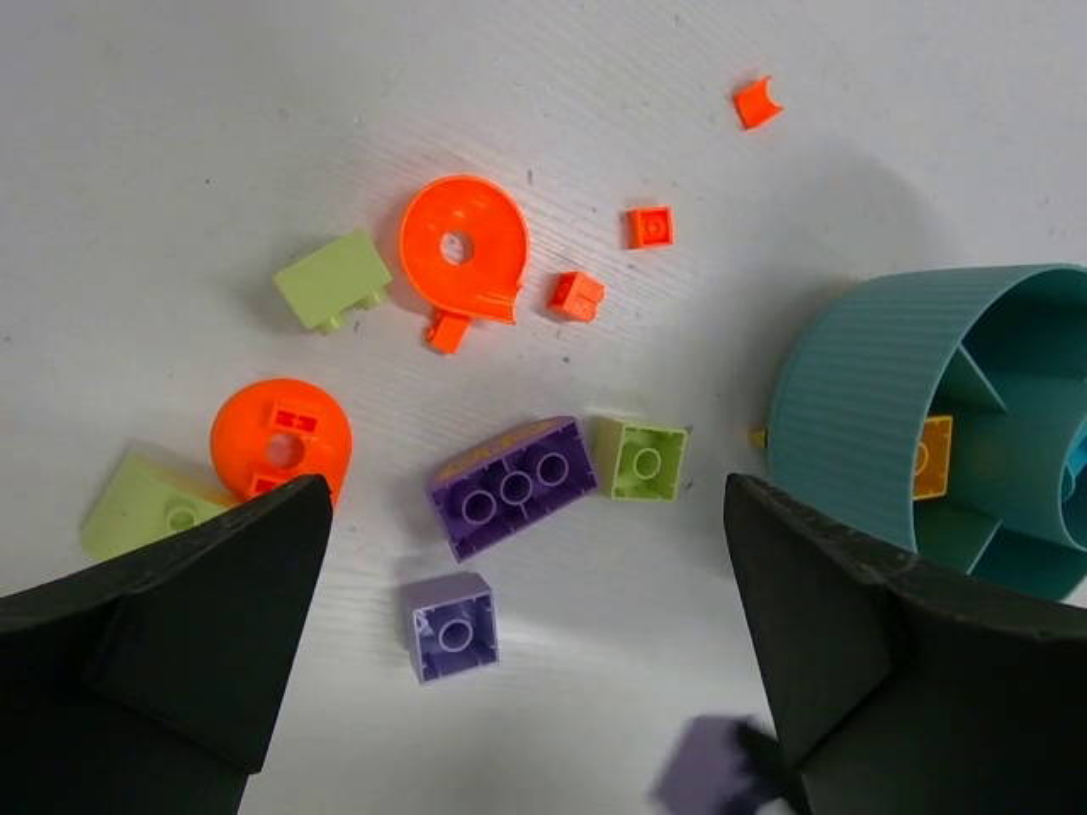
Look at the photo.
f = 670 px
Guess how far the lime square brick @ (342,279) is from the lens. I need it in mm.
Close to 207 millimeters.
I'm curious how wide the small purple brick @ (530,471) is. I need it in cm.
About 3.6 centimeters across.
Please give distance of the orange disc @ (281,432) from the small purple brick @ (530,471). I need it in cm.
Straight line: 9.1 centimeters.
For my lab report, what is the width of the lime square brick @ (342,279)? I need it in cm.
Probably around 1.9 centimeters.
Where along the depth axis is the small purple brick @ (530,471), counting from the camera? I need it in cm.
It's about 25.5 centimeters away.
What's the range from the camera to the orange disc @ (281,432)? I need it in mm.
Approximately 224 millimeters.
